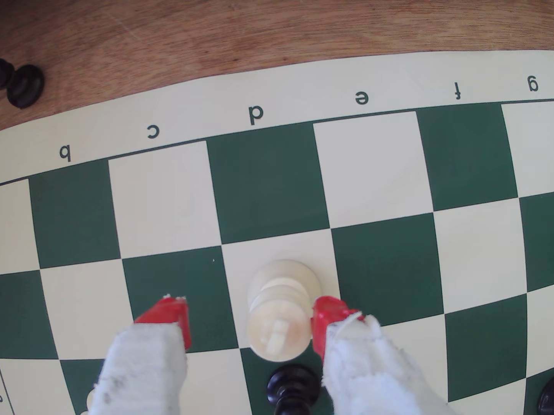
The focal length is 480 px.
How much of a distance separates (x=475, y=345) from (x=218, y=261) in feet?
0.332

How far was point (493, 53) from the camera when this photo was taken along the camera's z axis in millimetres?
160

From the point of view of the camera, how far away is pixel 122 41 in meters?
0.166

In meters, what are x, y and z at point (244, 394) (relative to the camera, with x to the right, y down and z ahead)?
(-0.012, 0.068, 0.161)

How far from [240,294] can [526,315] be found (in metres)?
0.112

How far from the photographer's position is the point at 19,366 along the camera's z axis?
165 mm

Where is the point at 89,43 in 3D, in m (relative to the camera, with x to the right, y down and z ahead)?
(-0.075, -0.067, 0.166)

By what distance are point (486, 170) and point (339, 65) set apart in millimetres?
66

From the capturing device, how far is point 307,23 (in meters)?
0.164

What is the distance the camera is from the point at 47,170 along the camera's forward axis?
16.5 centimetres

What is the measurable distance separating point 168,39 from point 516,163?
14.0 centimetres

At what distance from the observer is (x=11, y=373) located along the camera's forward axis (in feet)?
0.540

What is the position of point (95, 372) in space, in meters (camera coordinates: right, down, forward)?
(-0.070, 0.064, 0.163)

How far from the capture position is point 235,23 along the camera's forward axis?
0.164 metres

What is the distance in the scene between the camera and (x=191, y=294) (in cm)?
16.2

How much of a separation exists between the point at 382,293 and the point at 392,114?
63mm

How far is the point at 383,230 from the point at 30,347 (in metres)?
0.147

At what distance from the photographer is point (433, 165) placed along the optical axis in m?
0.160
